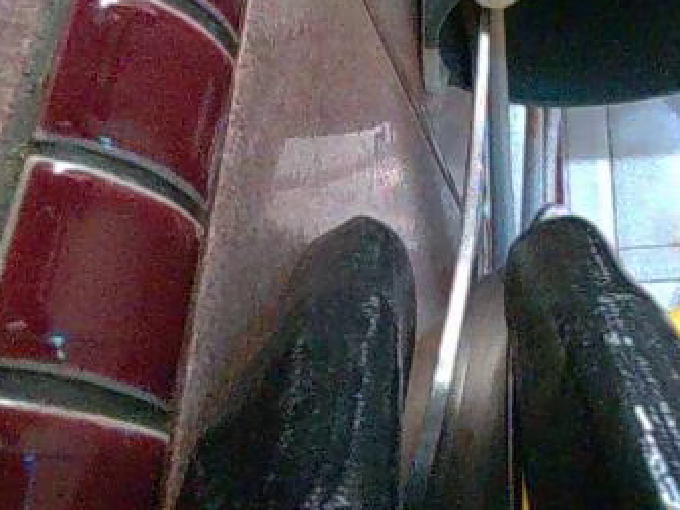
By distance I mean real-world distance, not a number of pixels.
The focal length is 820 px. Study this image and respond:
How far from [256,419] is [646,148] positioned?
666mm

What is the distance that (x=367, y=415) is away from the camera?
2.60 inches

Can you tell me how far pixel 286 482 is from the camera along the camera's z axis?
0.205 ft

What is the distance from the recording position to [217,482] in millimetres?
67

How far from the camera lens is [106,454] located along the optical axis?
7.5 centimetres

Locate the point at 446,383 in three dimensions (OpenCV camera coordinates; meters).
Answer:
(0.013, 0.016, 0.104)

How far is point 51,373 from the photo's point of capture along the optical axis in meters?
0.075

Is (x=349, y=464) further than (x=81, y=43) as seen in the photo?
No

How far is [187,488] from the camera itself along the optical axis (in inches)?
2.79

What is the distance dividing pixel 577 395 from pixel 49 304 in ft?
0.157

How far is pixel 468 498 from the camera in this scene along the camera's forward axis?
8.7cm

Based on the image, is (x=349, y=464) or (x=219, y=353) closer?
(x=349, y=464)

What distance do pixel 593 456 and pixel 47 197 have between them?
55 millimetres

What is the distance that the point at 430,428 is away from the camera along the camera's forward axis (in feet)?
0.326

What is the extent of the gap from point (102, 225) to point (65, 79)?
1.7cm

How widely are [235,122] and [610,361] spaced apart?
55 millimetres

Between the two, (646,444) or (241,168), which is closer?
(646,444)

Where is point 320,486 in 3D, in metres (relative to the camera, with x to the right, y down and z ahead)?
(-0.001, 0.017, 0.061)

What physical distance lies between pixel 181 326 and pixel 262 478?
25 mm

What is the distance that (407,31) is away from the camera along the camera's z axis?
0.161 metres

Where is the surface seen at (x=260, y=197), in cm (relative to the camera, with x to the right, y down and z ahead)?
(-1.0, -0.7, 10.2)
